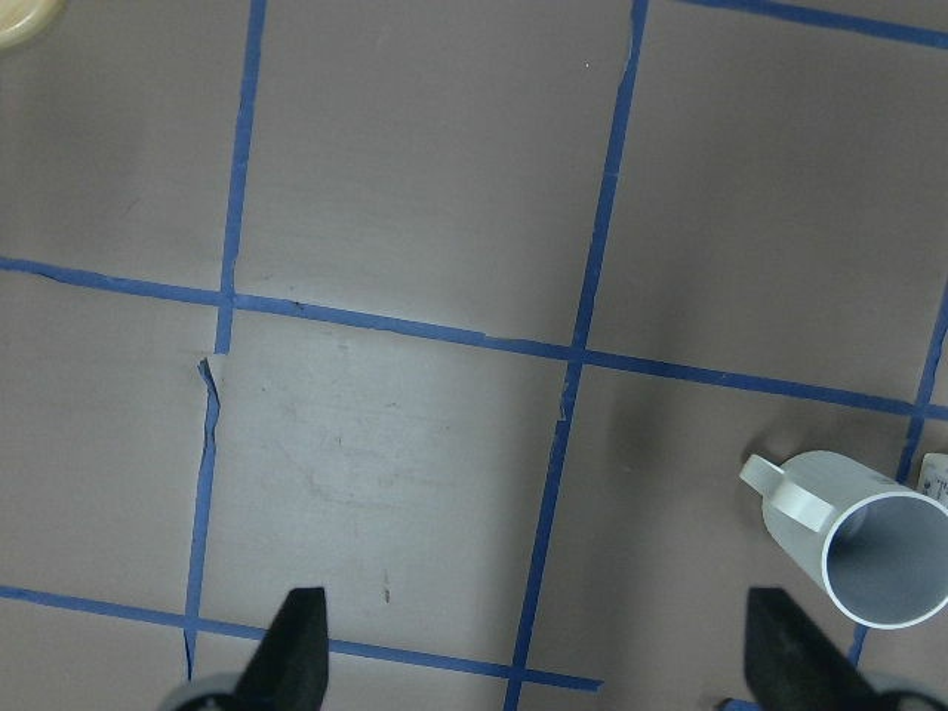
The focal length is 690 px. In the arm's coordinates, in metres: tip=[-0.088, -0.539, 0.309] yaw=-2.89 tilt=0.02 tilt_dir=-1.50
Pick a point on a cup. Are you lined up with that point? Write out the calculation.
Cup: at (867, 536)
Where the gripper would land: (498, 397)
Error right in the image ~ 0.247 m
Error up in the image ~ -0.098 m
Image right, in the arm's axes = (cos(yaw), sin(yaw)) = (cos(-2.89), sin(-2.89)) = (-0.969, -0.249)
Image up, in the arm's axes = (-sin(yaw), cos(yaw)) = (0.249, -0.969)
Move = error right * image right + error up * image up = 0.247 * (-0.969, -0.249) + (-0.098) * (0.249, -0.969) = (-0.264, 0.033) m
Goal = tip + move = (-0.088, -0.539) + (-0.264, 0.033) = (-0.352, -0.506) m
Length of the move = sqrt((-0.264)**2 + 0.033**2) = 0.266 m
Lined up (within 0.02 m)? 0.266 >= 0.02, so no
